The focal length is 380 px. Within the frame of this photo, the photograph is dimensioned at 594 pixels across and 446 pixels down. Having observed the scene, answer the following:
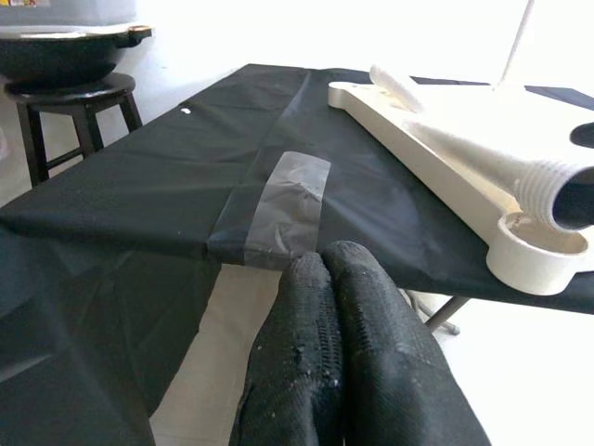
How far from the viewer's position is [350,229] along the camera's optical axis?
0.964ft

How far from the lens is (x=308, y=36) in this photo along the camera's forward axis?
92.5 centimetres

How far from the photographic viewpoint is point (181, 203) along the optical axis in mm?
311

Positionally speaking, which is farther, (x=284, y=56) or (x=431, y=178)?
(x=284, y=56)

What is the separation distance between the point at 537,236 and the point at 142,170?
1.090 ft

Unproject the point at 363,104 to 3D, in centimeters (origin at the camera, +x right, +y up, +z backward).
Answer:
(8.1, 15.4, -49.3)

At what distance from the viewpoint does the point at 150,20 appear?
927 millimetres

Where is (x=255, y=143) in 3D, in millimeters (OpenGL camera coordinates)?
(-52, 91, -436)

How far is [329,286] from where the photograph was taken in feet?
0.249

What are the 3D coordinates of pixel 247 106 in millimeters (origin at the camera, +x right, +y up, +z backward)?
(-82, 178, -579)

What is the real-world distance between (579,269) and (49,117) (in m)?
1.036

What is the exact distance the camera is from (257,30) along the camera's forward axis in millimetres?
925

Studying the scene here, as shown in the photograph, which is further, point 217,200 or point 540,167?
point 217,200

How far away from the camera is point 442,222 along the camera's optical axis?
312mm

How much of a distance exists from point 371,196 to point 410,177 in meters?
0.064

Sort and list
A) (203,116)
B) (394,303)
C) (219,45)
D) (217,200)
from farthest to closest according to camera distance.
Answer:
(219,45), (203,116), (217,200), (394,303)

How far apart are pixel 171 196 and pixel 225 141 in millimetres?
137

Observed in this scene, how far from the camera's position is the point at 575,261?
22.7 cm

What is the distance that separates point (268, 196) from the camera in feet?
1.077

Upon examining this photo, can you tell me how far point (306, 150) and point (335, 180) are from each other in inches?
3.32

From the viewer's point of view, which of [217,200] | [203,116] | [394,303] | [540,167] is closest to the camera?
[394,303]

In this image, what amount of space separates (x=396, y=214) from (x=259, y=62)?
783mm

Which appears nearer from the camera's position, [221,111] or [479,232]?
[479,232]
